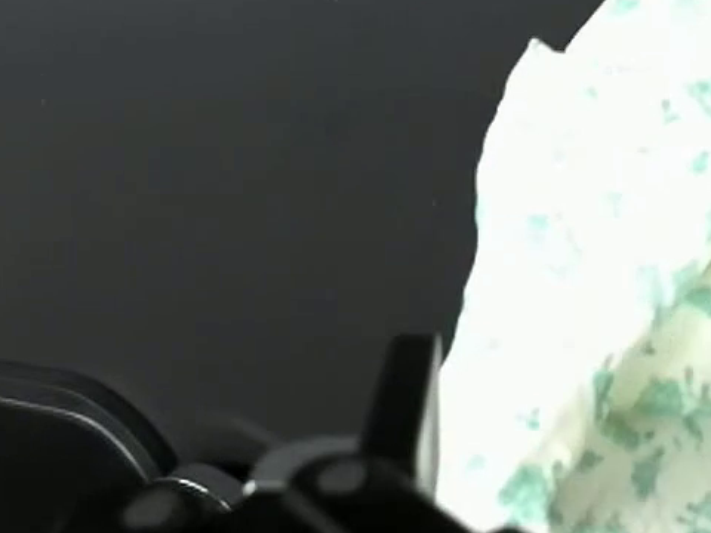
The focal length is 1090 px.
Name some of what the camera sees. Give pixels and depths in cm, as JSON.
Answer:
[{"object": "cloth", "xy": [616, 240], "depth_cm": 26.7}]

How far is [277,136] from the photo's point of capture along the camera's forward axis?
0.478 m

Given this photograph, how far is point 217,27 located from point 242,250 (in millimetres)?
103

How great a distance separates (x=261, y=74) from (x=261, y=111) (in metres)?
0.016

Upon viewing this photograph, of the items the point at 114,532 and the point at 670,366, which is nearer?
the point at 114,532

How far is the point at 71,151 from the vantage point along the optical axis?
21.79 inches

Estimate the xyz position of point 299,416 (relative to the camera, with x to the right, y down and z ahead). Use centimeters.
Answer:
(-2.5, 7.2, 53.6)

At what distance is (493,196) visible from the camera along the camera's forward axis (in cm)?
29.2

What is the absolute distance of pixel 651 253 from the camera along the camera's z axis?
26.3cm

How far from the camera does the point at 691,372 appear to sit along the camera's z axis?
10.66 inches

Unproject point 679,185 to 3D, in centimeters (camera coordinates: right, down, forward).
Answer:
(8.3, -2.1, 27.1)

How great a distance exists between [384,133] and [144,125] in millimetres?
130

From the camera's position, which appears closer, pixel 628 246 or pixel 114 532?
pixel 114 532

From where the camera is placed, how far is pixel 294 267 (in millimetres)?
501

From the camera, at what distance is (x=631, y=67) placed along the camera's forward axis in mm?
295

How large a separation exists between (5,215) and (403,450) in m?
0.510

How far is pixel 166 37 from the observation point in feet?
1.616

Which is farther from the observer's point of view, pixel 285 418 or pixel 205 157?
pixel 285 418
